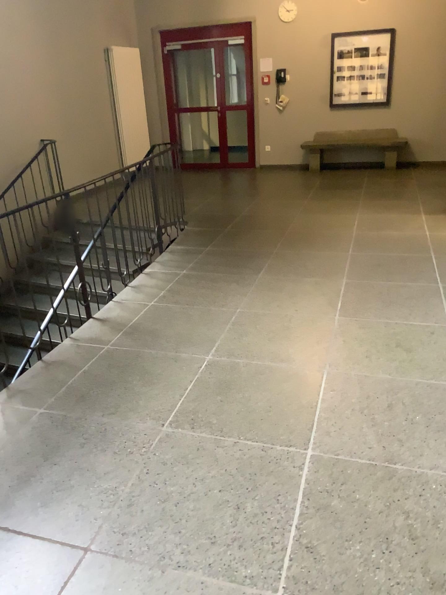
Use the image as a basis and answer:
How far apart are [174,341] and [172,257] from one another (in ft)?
5.47

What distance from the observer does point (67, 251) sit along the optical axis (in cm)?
315

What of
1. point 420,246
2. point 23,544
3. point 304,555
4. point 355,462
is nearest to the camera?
point 304,555

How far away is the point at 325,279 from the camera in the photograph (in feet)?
12.9

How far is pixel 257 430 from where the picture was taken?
229 centimetres

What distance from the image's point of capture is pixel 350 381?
8.56 feet

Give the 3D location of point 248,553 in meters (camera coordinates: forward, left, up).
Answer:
(1.69, -0.09, -0.90)

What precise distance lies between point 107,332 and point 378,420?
184 cm

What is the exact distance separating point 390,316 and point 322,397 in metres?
1.07

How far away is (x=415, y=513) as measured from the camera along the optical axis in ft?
5.91

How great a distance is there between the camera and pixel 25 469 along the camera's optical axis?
213 cm

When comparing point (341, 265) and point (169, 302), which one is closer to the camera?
point (169, 302)

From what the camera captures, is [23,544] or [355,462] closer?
[23,544]

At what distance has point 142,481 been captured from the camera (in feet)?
6.67

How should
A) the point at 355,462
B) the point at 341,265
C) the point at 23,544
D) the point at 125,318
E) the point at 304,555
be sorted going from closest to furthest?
the point at 304,555 → the point at 23,544 → the point at 355,462 → the point at 125,318 → the point at 341,265

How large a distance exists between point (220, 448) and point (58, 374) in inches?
45.8

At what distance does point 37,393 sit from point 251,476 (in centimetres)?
131

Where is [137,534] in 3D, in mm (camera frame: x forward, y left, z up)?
(1786, 308, -884)

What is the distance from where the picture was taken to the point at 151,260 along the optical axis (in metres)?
4.67

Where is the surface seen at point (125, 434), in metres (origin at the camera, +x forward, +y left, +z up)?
(2.32, 0.45, -0.68)

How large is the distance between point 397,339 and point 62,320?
86.5 inches

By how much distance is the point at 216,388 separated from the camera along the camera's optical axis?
104 inches

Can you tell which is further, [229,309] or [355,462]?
[229,309]
